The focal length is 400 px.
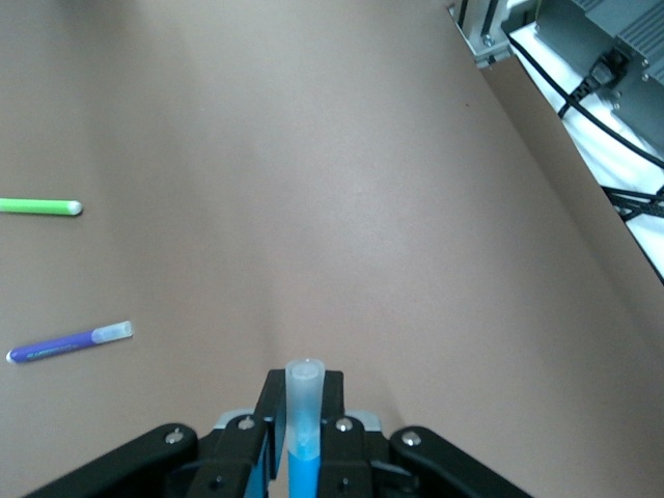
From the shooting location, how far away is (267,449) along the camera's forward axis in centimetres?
11.8

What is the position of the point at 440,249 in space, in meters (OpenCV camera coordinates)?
(0.103, -0.001, 0.390)

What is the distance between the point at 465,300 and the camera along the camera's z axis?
37.5 cm

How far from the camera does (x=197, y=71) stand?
1.575 ft

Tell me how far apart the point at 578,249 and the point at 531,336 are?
0.311 feet

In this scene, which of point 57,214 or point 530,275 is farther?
point 57,214

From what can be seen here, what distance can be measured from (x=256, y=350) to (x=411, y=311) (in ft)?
0.500

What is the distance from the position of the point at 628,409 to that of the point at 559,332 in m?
0.079

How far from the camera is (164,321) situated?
406mm

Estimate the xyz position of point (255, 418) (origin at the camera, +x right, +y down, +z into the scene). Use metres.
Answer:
(-0.024, 0.051, 0.121)

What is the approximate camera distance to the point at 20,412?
40.3 centimetres

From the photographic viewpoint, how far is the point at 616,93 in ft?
1.279

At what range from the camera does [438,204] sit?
1.317ft

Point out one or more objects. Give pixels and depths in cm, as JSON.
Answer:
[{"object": "blue marker", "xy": [303, 416], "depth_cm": 14.2}]

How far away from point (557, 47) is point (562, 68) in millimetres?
24

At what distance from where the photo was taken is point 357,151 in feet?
1.402

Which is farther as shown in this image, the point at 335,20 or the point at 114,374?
the point at 335,20

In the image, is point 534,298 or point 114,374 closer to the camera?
point 534,298
